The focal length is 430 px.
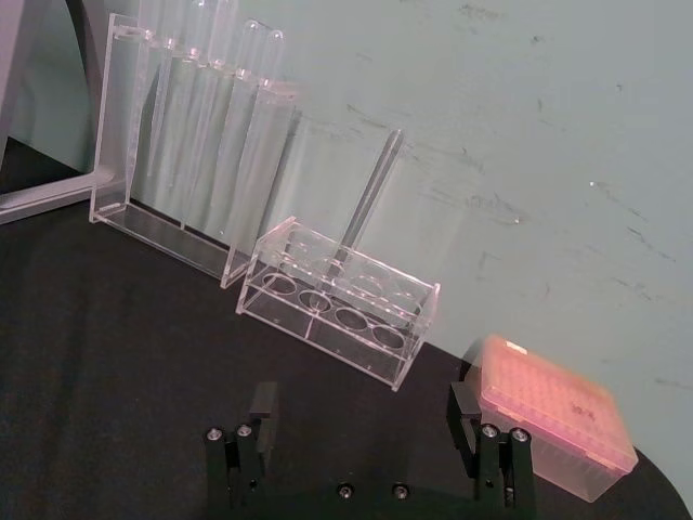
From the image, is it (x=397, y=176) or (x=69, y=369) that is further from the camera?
(x=397, y=176)

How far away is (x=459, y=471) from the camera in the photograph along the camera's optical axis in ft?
1.025

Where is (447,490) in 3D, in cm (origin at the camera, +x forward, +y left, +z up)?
(29.4, -7.2, -16.0)

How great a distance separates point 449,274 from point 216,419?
0.240 meters

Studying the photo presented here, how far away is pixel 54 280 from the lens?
32.6 centimetres

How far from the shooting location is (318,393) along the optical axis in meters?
0.326

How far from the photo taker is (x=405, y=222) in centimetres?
39.8

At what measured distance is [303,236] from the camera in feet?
1.400

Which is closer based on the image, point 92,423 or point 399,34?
point 92,423

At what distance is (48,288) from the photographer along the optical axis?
1.038ft

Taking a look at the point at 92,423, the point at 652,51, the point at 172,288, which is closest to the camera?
the point at 92,423

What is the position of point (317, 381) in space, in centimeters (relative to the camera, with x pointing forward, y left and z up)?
(33.7, 2.1, -9.6)

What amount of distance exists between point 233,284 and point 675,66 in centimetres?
38.6

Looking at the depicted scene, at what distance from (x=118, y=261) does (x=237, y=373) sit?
0.155 m

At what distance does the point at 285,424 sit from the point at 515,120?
290 millimetres

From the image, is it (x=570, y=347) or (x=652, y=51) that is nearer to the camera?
(x=652, y=51)

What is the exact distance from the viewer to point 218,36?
333 millimetres

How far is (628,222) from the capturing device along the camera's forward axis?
340 millimetres

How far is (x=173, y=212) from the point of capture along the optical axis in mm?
467

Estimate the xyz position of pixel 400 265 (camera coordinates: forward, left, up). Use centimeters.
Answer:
(41.5, -5.4, -0.5)

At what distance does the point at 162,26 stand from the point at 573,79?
1.074 feet

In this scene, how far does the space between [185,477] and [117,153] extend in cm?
30.1

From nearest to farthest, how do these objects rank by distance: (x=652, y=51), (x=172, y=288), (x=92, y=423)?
(x=92, y=423)
(x=652, y=51)
(x=172, y=288)
